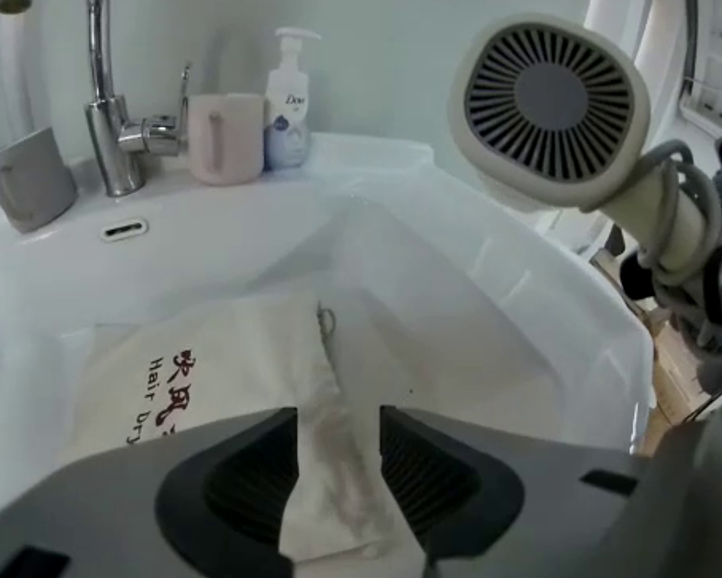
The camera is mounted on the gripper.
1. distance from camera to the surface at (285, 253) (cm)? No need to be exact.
The depth is 30 cm.
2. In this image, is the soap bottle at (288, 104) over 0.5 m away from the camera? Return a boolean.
False
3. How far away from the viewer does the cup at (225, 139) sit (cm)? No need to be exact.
I'd say 19 cm.
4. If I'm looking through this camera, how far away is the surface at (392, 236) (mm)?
I'd say 287 mm.
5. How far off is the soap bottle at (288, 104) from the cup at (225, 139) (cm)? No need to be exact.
It comes to 9 cm.
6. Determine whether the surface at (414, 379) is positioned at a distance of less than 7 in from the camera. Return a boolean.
False
